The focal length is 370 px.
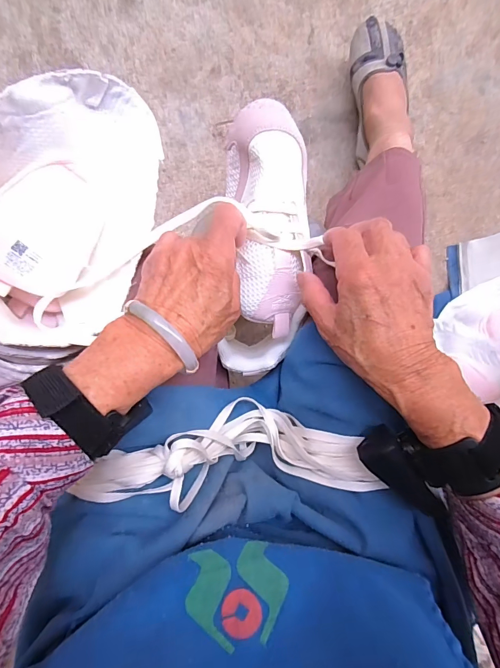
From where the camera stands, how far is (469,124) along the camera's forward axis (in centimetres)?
66.7

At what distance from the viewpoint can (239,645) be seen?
0.214 m

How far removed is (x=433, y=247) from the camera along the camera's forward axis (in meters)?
0.691

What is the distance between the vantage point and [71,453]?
20.8 centimetres

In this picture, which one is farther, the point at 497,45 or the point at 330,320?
the point at 497,45

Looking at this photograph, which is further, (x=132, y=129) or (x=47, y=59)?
(x=47, y=59)

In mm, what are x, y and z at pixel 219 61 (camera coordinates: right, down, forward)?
(-52, -472, 642)

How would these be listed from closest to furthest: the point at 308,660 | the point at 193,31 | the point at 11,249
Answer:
the point at 308,660 → the point at 11,249 → the point at 193,31

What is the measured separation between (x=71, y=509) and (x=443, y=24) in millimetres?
915

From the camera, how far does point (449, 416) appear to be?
0.236 metres

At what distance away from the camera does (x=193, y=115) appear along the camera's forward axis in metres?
0.649

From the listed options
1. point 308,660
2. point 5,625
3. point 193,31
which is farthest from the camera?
point 193,31

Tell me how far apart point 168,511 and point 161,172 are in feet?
1.855

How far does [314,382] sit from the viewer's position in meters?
0.321

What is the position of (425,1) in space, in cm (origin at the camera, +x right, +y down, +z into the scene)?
(30.9, -58.3, 65.0)

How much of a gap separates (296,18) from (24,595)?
85.3cm

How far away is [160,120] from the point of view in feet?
2.138

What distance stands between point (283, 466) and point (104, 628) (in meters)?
0.183

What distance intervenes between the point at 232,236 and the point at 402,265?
0.403 ft

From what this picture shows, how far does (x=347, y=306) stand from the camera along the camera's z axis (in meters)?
0.257

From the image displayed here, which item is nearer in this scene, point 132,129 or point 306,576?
point 306,576

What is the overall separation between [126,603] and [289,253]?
0.276 metres

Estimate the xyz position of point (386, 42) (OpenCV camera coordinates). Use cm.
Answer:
(21.1, -45.0, 57.3)
